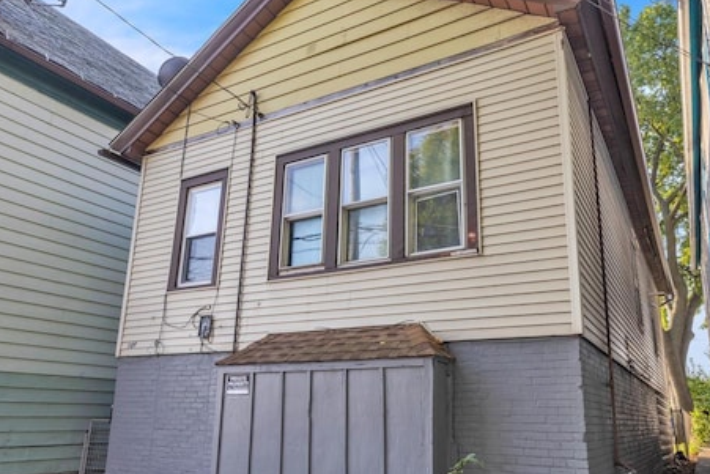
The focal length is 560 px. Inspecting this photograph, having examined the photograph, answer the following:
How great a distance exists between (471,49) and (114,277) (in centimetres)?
733

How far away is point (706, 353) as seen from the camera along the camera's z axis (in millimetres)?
36989

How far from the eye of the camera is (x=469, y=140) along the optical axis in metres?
6.21

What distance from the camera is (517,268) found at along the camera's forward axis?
18.0ft

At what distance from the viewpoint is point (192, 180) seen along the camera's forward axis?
8675mm

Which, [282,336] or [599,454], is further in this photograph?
[282,336]

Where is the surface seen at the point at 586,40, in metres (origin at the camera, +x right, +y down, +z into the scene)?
(2.54, -2.15, 6.25)

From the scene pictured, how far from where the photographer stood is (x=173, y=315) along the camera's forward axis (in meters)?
7.92

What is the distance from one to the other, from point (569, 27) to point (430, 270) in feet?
9.77

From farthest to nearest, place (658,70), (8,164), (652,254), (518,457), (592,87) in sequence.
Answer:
1. (658,70)
2. (652,254)
3. (8,164)
4. (592,87)
5. (518,457)

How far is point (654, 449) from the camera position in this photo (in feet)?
33.9

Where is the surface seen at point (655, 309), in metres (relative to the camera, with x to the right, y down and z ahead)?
(8.00, 1.93, 14.66)

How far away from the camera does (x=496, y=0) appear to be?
6.46 metres

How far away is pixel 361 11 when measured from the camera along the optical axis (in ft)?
25.0

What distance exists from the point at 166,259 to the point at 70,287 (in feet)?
7.24

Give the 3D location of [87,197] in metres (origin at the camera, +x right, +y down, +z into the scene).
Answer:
(-4.76, -0.69, 10.08)

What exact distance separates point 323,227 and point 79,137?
5.72 metres

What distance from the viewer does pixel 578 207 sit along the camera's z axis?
18.9 ft

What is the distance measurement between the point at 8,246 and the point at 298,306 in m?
5.04

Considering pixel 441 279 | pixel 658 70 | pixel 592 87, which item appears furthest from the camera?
pixel 658 70

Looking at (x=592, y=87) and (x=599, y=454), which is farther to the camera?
(x=592, y=87)

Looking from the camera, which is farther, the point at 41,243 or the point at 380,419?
the point at 41,243

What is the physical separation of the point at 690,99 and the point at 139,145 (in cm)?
1038
